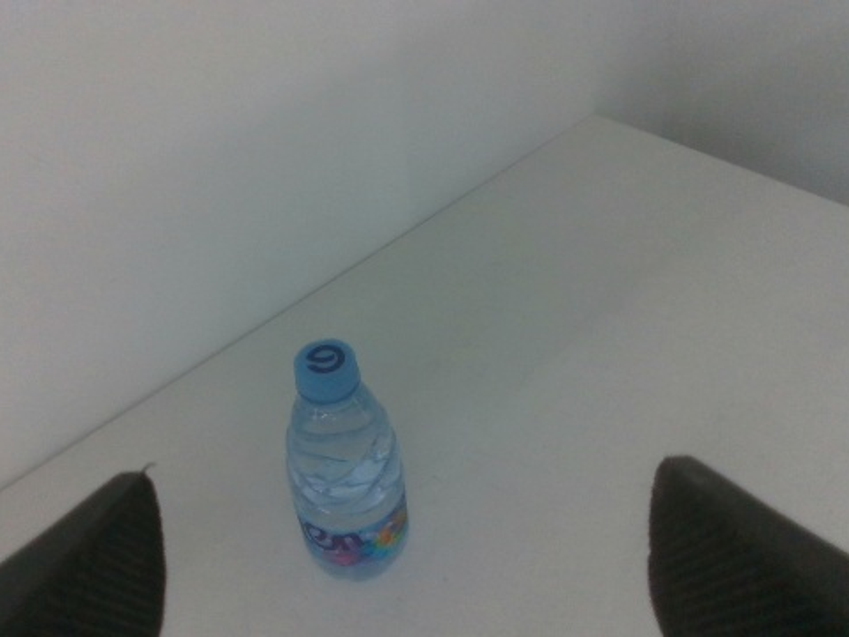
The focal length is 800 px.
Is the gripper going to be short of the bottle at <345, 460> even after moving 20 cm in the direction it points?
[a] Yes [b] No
a
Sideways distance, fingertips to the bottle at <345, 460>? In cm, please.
Left: 2.0 cm.
